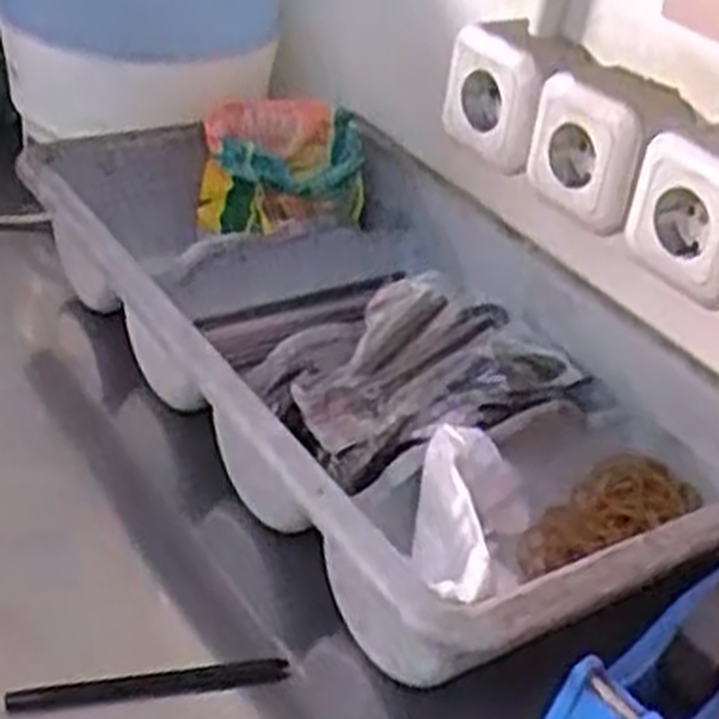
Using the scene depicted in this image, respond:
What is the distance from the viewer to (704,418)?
2.389 feet

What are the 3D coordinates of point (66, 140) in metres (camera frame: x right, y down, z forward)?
(-0.213, -0.160, 0.874)

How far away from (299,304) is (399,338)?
133 millimetres

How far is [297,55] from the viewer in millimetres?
1139

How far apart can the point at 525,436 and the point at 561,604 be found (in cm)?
16.9

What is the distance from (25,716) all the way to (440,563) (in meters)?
0.212

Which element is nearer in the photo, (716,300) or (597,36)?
(716,300)

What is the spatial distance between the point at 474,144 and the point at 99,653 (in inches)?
16.42

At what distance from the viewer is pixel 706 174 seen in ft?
2.153

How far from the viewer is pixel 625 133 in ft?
2.266

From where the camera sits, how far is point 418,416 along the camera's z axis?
0.710m

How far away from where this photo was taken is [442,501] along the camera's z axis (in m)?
0.630

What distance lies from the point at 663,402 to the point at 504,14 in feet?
0.904

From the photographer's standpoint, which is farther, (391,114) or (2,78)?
(391,114)

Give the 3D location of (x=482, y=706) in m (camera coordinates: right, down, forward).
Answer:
(0.061, 0.172, 0.605)

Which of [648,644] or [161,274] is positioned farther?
[161,274]

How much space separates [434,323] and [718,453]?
0.187 m

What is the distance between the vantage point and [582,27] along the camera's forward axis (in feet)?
2.505

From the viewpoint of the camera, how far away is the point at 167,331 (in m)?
0.717

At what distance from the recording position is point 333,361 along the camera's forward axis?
0.736 m

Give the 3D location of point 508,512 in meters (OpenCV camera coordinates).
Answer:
(0.086, 0.088, 0.703)

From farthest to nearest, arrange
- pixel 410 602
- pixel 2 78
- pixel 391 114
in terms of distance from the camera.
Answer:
1. pixel 391 114
2. pixel 2 78
3. pixel 410 602

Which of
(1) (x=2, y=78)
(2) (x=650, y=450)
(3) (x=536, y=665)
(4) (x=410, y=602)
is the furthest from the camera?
(1) (x=2, y=78)
